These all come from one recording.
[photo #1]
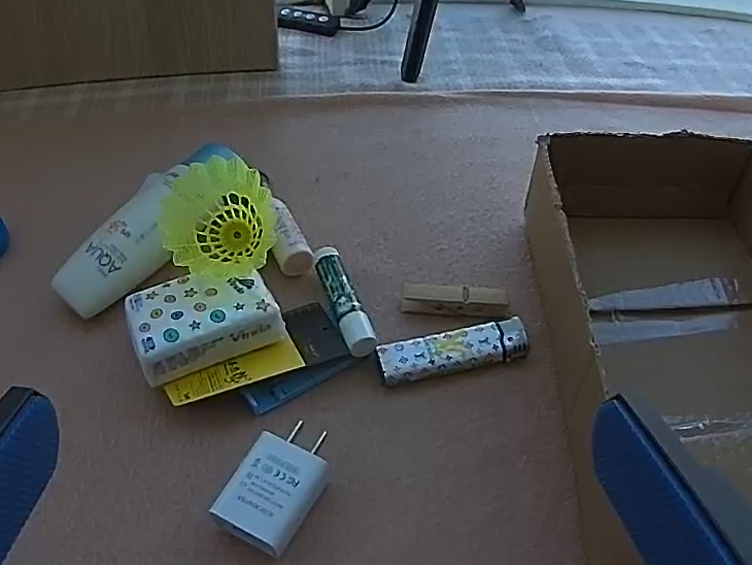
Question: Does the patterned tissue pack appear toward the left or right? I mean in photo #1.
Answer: left

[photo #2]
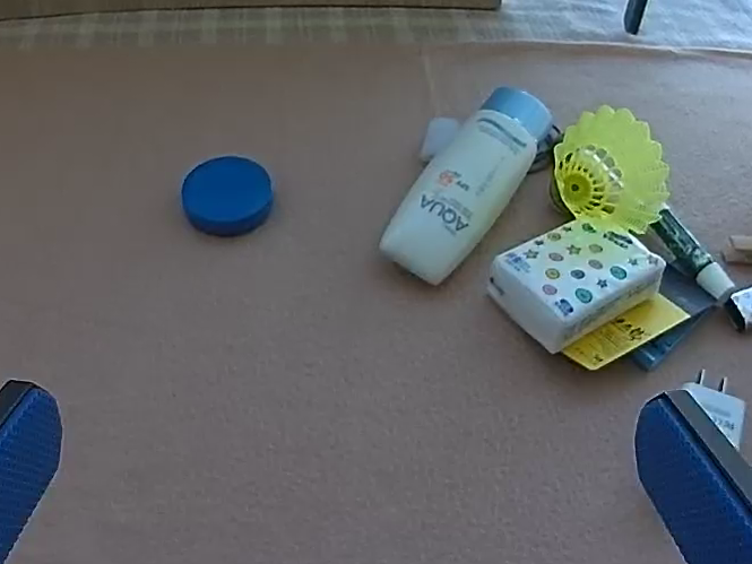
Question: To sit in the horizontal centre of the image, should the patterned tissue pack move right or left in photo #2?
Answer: left

